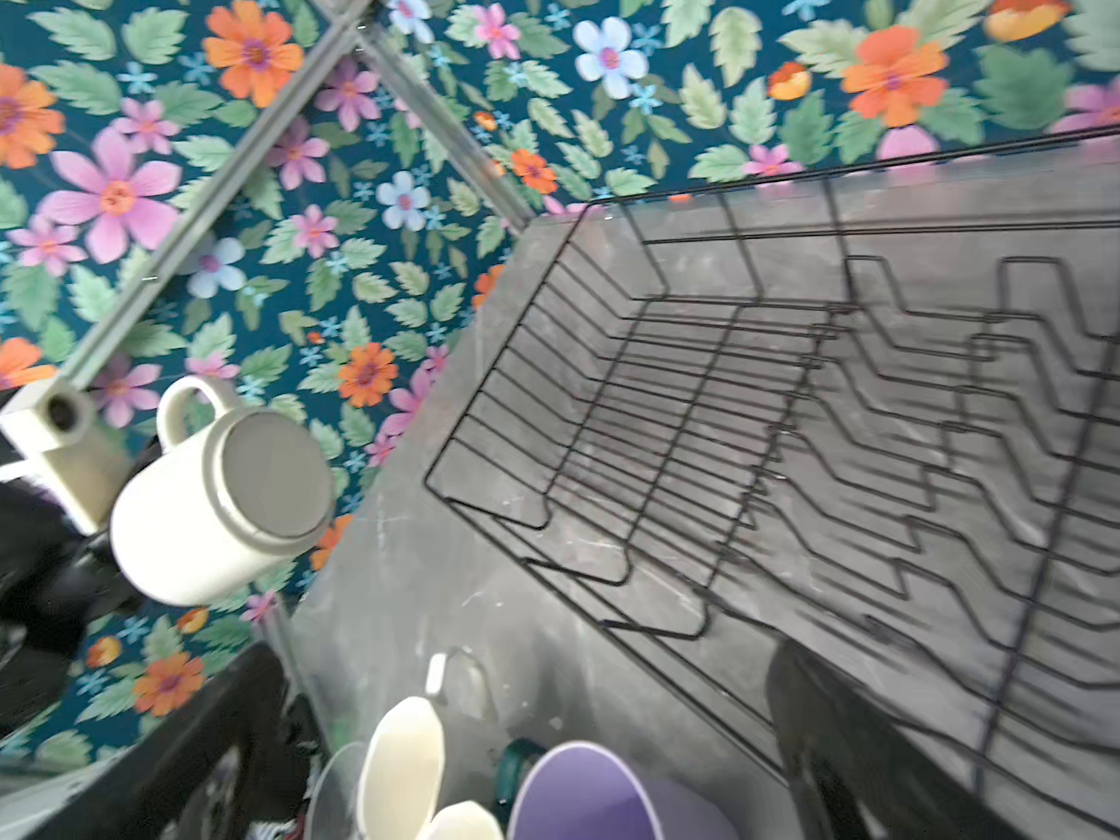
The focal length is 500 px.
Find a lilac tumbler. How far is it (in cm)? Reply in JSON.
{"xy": [586, 798], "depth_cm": 27.6}
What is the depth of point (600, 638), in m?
0.409
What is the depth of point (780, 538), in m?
0.356
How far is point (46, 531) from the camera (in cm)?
31.0
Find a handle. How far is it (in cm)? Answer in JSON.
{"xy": [227, 404], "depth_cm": 27.6}
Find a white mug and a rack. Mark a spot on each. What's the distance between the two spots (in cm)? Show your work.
White mug: at (227, 505), depth ≈ 24.3 cm
Rack: at (828, 416), depth ≈ 37.7 cm
Difference across the image ≈ 38.1 cm
Depth difference = 37.7 - 24.3 = 13.4 cm
Distance = √(difference across the image² + depth difference²) = √(38.1² + 13.4²) = 40.4 cm
